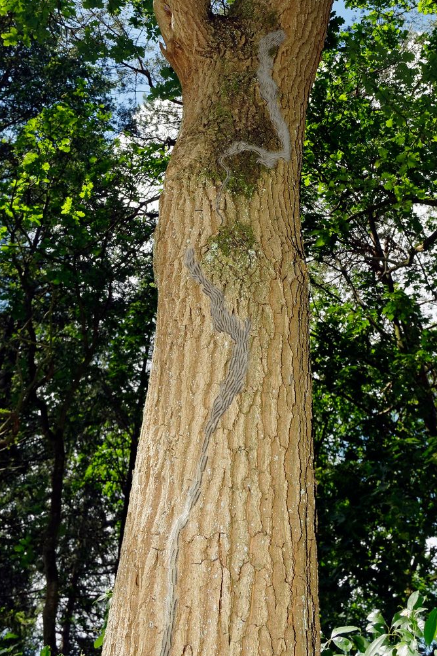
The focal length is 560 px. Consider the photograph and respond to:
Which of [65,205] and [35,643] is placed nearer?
[65,205]

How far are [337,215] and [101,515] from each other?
7.23 metres

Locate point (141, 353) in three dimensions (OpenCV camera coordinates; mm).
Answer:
(-1244, 379, 9180)

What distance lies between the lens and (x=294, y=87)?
7.29ft

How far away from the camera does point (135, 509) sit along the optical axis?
4.73 ft

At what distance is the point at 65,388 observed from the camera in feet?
26.2

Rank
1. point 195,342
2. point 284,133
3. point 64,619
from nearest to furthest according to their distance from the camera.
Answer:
point 195,342 → point 284,133 → point 64,619

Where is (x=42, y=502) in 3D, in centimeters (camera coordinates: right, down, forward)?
(-302, 293, 1000)

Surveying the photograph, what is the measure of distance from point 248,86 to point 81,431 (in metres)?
8.45

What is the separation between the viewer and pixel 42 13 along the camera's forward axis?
14.6 ft

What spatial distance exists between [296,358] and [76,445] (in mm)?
9291

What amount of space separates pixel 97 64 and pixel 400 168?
766 cm

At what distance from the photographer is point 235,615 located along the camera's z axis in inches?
49.3

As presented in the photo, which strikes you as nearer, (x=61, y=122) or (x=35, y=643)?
(x=61, y=122)

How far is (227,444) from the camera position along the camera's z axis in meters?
1.43

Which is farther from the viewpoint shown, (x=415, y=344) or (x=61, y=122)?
(x=415, y=344)

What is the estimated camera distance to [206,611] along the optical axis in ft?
4.11

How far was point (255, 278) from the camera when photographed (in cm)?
167

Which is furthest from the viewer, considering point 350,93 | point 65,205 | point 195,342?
point 350,93

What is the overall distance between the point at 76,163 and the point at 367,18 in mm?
4505

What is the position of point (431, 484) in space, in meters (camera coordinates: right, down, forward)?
(2.66, 1.91, 7.27)

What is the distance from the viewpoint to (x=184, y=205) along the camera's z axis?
6.00 ft

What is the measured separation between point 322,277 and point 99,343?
4148 millimetres
